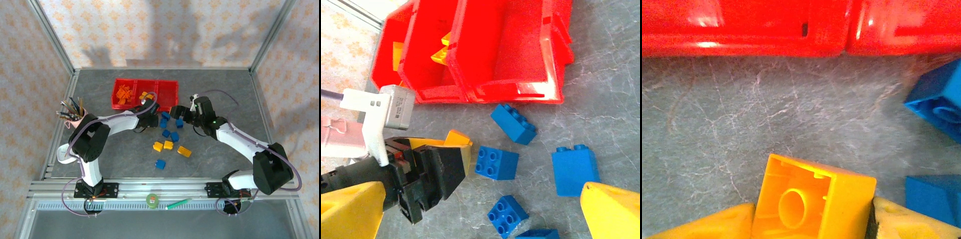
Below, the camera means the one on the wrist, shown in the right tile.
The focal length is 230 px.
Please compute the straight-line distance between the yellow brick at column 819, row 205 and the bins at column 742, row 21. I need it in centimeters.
6.8 centimetres
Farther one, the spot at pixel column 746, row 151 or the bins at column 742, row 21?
The spot at pixel column 746, row 151
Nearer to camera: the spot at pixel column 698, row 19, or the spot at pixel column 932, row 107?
The spot at pixel column 698, row 19
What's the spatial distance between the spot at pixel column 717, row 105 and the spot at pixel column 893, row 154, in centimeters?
9.2 centimetres
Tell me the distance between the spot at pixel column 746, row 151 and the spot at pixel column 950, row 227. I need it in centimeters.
8.7 centimetres
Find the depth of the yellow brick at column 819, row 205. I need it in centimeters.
7.9 centimetres
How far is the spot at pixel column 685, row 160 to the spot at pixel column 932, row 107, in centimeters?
12.4 centimetres
